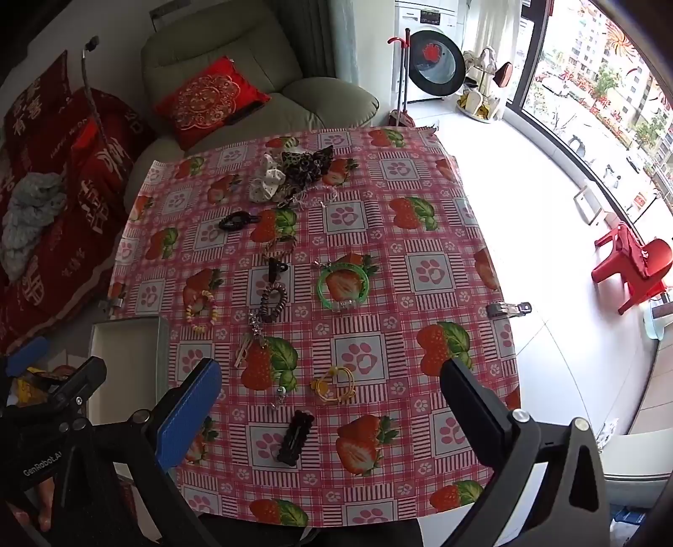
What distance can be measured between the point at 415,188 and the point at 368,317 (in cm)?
28.1

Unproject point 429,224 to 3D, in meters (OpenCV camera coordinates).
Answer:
(0.177, -0.110, 0.426)

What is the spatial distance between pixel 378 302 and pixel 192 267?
33.1cm

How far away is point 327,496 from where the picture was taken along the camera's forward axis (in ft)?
0.87

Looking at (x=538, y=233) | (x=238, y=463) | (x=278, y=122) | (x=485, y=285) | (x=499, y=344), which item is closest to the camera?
(x=238, y=463)

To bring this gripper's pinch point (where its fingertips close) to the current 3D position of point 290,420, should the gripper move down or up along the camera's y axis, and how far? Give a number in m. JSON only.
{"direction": "down", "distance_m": 0.143}

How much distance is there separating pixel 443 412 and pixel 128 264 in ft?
2.19

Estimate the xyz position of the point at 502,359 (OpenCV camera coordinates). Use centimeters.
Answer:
(26.5, 11.0, 32.2)

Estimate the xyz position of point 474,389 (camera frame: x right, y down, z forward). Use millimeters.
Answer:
(53, 37, 79)

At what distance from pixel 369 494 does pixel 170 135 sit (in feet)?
4.30

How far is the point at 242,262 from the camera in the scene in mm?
421

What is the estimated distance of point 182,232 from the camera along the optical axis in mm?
465

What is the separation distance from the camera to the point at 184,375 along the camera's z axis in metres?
0.35

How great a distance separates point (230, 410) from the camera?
1.062 feet

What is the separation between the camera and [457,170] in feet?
1.65

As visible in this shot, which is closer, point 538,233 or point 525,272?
point 525,272

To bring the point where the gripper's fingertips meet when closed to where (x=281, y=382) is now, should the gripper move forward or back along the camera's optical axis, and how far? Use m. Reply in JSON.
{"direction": "forward", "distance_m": 0.208}

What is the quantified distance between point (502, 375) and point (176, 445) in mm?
407

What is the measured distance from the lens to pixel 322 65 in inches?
35.08

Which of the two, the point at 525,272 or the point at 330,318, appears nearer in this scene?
the point at 330,318

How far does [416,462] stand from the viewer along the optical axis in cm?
27.6

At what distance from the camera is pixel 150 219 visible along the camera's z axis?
1.631 ft

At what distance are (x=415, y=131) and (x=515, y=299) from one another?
86.8 cm

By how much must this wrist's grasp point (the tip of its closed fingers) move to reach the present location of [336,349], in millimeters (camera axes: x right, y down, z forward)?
(8, 49, 222)

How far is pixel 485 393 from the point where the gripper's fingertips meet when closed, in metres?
0.08

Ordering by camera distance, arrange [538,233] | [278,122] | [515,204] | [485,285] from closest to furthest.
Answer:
1. [485,285]
2. [278,122]
3. [538,233]
4. [515,204]
